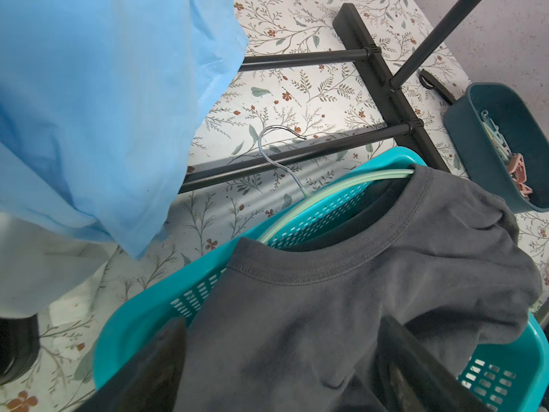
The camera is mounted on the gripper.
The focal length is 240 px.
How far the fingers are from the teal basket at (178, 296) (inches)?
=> 4 inches.
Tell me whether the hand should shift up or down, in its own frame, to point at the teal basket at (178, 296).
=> Down.
